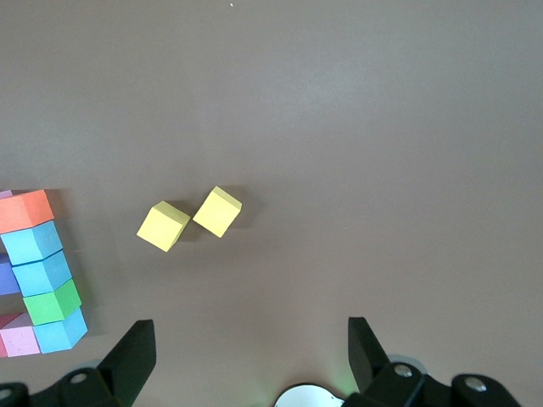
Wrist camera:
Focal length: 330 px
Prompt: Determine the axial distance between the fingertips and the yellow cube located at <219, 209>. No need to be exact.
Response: Approximately 41 cm.

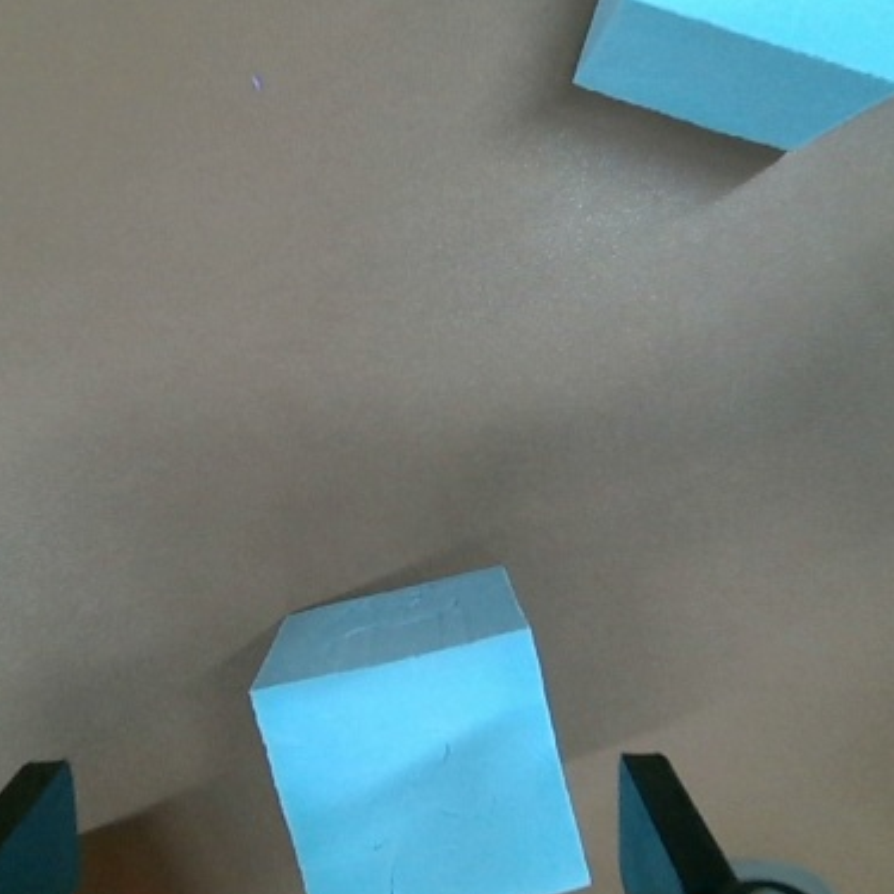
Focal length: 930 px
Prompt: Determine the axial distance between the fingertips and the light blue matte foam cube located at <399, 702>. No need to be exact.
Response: Approximately 3 cm.

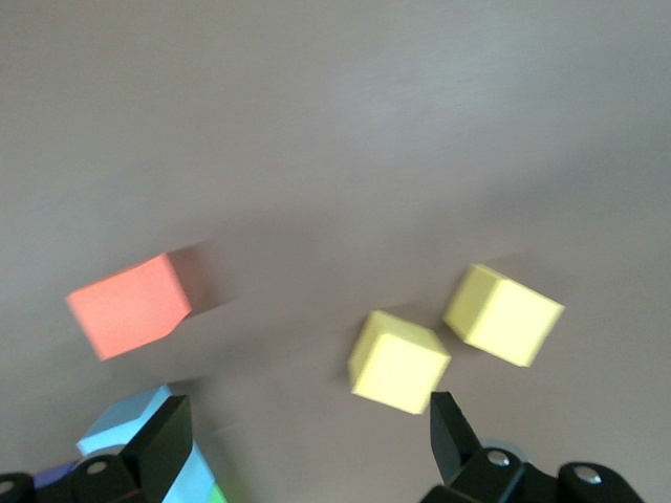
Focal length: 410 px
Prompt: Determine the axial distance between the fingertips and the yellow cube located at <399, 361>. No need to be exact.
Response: Approximately 18 cm.

